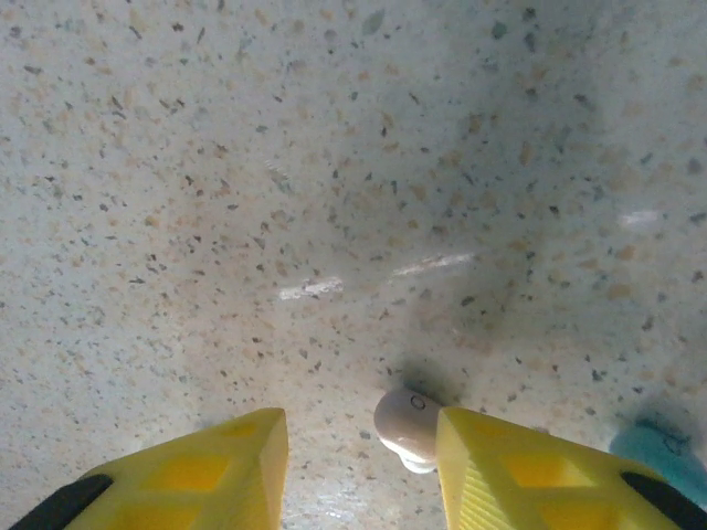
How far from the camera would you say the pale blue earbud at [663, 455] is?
The pale blue earbud at [663, 455] sits about 95 mm away.
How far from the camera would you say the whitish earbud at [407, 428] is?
The whitish earbud at [407, 428] sits about 106 mm away.
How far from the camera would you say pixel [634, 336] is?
Pixel [634, 336] sits about 90 mm away.
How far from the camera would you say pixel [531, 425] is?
Pixel [531, 425] sits about 111 mm away.
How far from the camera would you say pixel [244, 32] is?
Pixel [244, 32] sits about 80 mm away.
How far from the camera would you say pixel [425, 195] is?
Pixel [425, 195] sits about 87 mm away.
